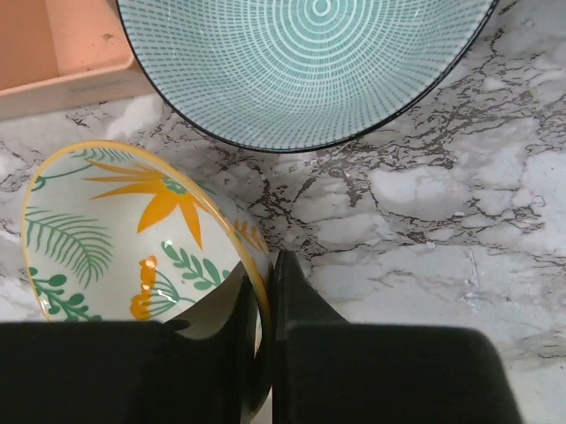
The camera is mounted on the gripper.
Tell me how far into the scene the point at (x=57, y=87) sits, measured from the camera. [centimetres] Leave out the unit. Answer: 14.7
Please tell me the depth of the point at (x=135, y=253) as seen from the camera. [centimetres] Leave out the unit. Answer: 16.6
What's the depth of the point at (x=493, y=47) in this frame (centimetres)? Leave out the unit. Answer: 13.0
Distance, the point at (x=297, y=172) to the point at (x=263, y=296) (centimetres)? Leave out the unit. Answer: 7.8
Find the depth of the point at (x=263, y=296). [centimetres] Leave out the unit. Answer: 9.6
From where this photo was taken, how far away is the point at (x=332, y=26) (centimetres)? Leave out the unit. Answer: 13.0
